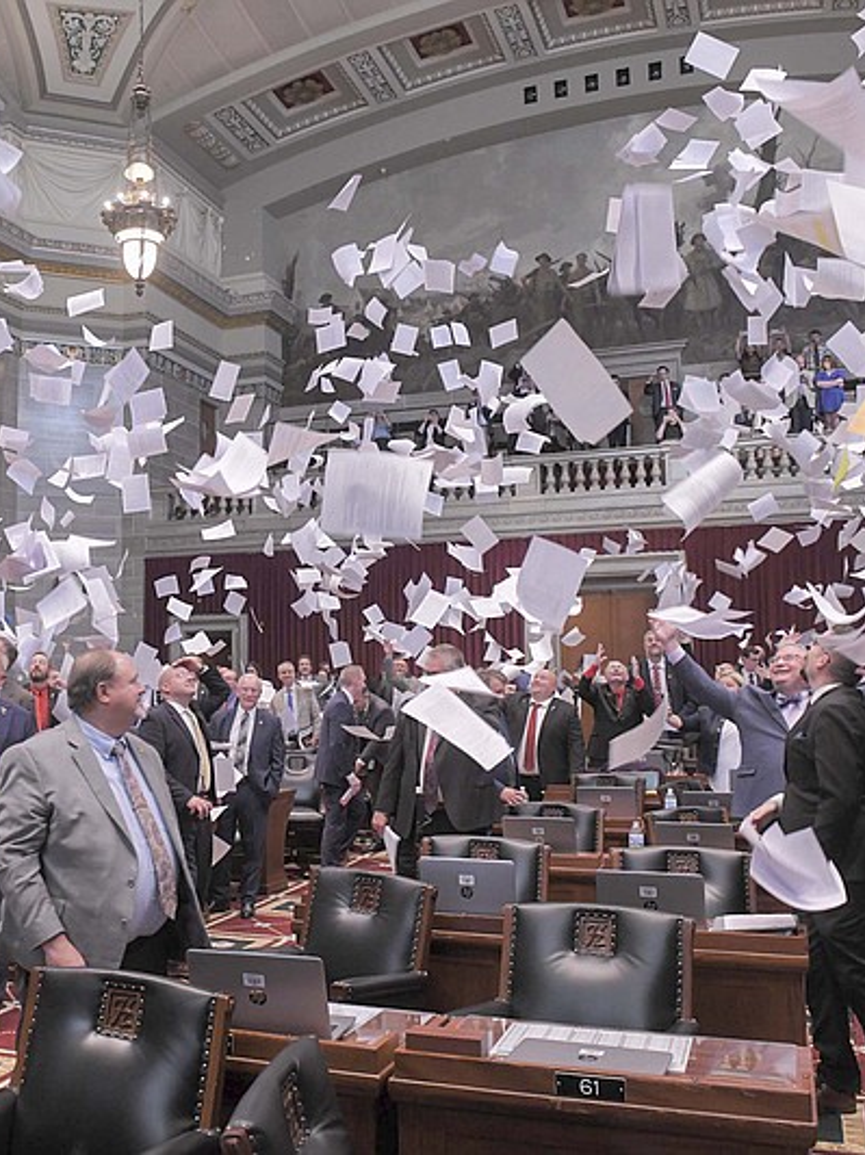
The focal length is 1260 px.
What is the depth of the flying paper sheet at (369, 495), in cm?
321.5
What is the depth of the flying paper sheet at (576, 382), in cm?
272.7
